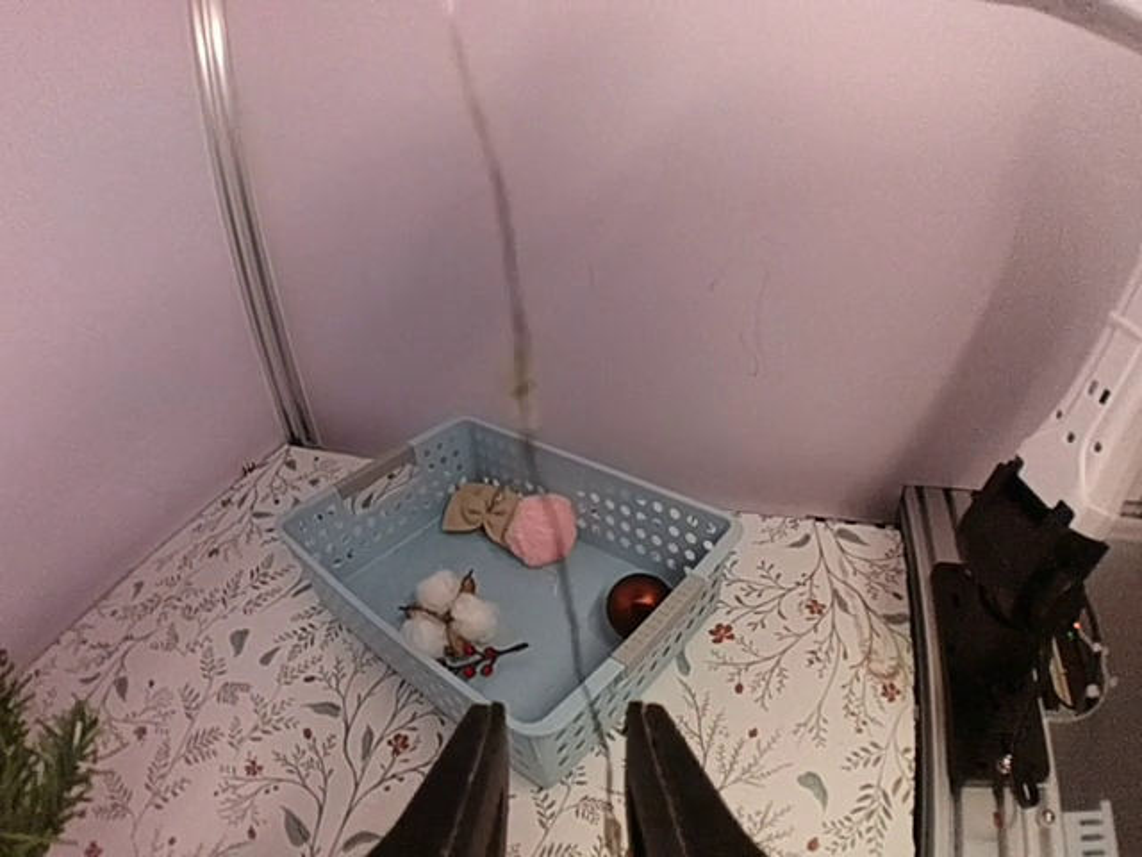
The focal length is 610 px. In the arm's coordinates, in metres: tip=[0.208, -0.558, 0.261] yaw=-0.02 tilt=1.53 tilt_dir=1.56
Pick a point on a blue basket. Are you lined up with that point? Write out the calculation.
Blue basket: pixel (366, 540)
Going straight down, the gripper lands: below the picture
Offset right in the picture ≈ -0.193 m
Offset up in the picture ≈ 0.337 m
Picture right, in the arm's axes = (cos(yaw), sin(yaw)) = (cos(-0.02), sin(-0.02)) = (1.000, -0.020)
Picture up, in the arm's axes = (-sin(yaw), cos(yaw)) = (0.020, 1.000)
Move = offset right · picture right + offset up · picture up = -0.193 · (1.000, -0.020) + 0.337 · (0.020, 1.000) = (-0.186, 0.341) m
Goal = tip + move = (0.208, -0.558) + (-0.186, 0.341) = (0.022, -0.217) m
Distance to move = √((-0.186)² + 0.341²) = 0.388 m
Lined up (within 0.02 m)? 0.388 ≥ 0.02, so no
